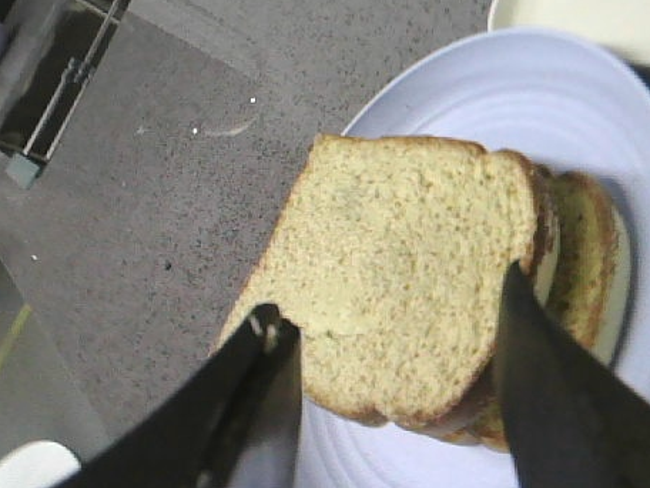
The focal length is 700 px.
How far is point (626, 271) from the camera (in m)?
0.241
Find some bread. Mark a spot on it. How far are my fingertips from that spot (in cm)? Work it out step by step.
Where the fingertips would meet: pixel (396, 350), depth ≈ 11.7 cm
Bread: pixel (401, 231), depth ≈ 26.6 cm
Forward = object depth − fingertip depth = 26.6 − 11.7 = 14.9 cm
Right of the fingertips ≈ 0.5 cm
Down from the fingertips ≈ -0.4 cm
Total distance = √(forward² + right² + down²) = √(14.9² + 0.5² + (-0.4)²) = 14.9 cm
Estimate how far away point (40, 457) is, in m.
0.538
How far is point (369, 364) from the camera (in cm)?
24.9
